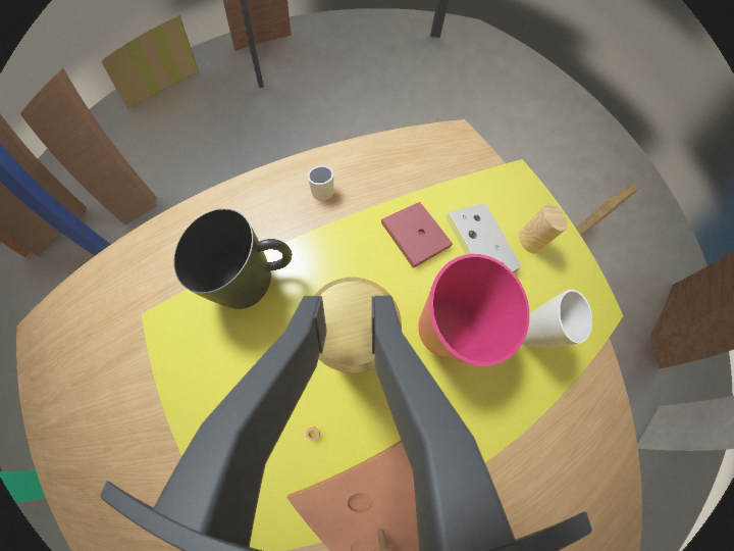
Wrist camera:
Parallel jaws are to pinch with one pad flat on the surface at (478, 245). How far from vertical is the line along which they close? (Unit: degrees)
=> 0°
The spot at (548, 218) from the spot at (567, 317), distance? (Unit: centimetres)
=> 12 centimetres
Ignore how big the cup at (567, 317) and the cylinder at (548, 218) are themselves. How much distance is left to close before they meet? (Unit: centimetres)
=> 9 centimetres
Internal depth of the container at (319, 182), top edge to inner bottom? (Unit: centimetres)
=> 3 centimetres
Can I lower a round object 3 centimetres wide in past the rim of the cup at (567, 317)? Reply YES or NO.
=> YES
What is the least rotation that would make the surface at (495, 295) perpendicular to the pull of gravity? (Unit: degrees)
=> 81°
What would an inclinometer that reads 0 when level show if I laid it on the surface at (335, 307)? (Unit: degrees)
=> 0°
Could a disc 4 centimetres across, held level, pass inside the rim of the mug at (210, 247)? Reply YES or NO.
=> YES
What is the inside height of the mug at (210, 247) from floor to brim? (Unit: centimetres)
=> 8 centimetres
